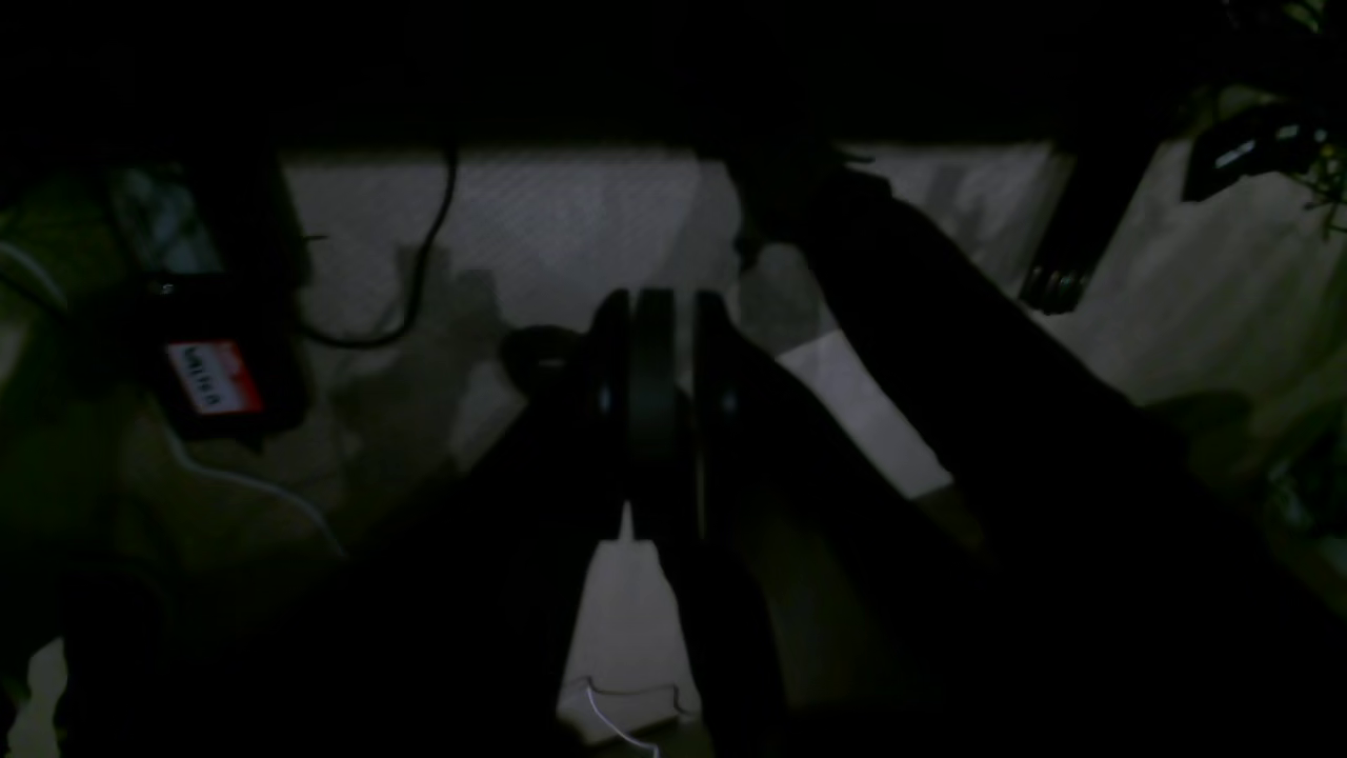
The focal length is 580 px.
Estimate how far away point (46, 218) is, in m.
0.326
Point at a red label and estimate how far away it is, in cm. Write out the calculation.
Position in the image: (213, 380)
Edge pixels: (197, 341), (231, 413)
Size in pixels = sqrt((231 - 197)**2 + (413 - 341)**2) = 80 px
Actual size ~ 5.5 cm
Depth = focal length * actual size / size in pixels = 580 * 5.5 / 80 = 39.9 cm
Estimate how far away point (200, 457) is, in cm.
43.0
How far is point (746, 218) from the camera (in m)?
0.474
